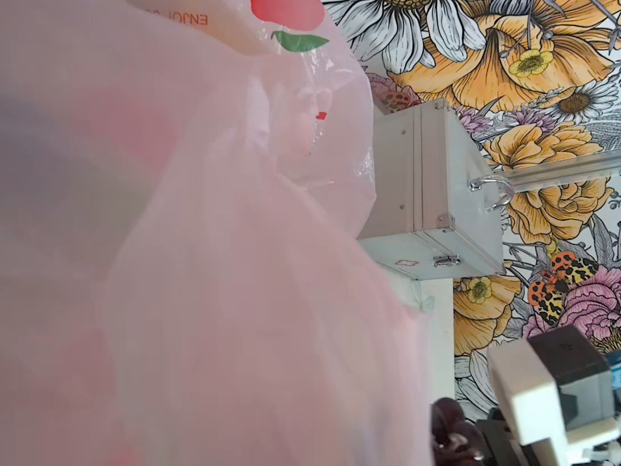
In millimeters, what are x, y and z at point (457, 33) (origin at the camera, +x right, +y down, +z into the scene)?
(216, -275, 517)

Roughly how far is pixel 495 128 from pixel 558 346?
653mm

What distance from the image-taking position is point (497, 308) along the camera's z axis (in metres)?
0.814

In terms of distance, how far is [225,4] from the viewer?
0.250 m

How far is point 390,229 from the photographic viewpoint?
44.2cm

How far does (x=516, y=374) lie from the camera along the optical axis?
15.7 centimetres

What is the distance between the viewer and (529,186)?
0.829 meters

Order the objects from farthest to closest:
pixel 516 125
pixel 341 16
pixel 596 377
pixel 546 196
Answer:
pixel 546 196 → pixel 516 125 → pixel 341 16 → pixel 596 377

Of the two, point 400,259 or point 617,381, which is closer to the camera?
point 617,381

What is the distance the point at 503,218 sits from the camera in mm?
858

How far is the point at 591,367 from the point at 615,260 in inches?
28.84

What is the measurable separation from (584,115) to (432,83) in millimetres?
305

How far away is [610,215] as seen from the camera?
27.71 inches

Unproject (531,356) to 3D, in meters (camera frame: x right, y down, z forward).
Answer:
(0.101, 0.053, 0.161)

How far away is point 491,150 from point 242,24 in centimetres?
68.8

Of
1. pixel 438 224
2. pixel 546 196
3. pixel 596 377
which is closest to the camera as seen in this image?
pixel 596 377

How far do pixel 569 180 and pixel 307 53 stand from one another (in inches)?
30.30

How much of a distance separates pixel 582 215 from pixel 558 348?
2.498 feet

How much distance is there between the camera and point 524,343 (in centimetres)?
16.9

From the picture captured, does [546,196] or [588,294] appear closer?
[588,294]

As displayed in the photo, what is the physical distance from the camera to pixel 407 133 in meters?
0.458

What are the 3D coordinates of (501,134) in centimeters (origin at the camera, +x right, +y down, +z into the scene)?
(39.3, -18.9, 71.8)

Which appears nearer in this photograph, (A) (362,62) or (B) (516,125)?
(A) (362,62)
